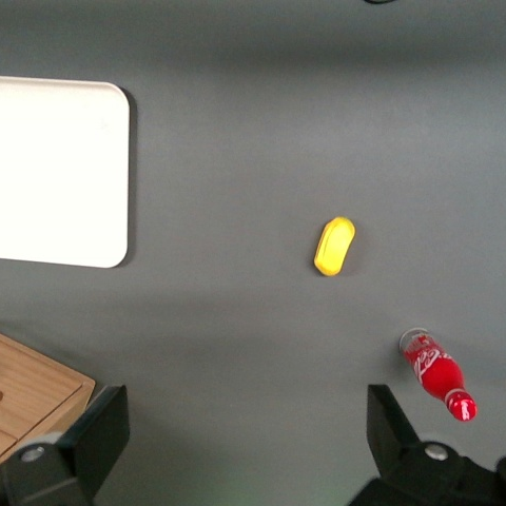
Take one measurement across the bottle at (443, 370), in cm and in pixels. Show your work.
Real size ≈ 5.4 cm
Edge pixels: (424, 390), (455, 359)
Size in pixels = √((455 − 424)² + (390 − 359)²) = 44 px
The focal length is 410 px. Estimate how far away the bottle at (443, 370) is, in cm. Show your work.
Distance from the camera = focal length × real size ÷ size in pixels = 410 × 5.4 ÷ 44 = 50.3 cm
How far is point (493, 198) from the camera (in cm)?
56.9
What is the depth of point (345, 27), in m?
0.543
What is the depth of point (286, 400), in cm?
63.8
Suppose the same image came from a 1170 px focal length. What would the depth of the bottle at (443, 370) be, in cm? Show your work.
Distance from the camera = focal length × real size ÷ size in pixels = 1170 × 5.4 ÷ 44 = 143.6 cm
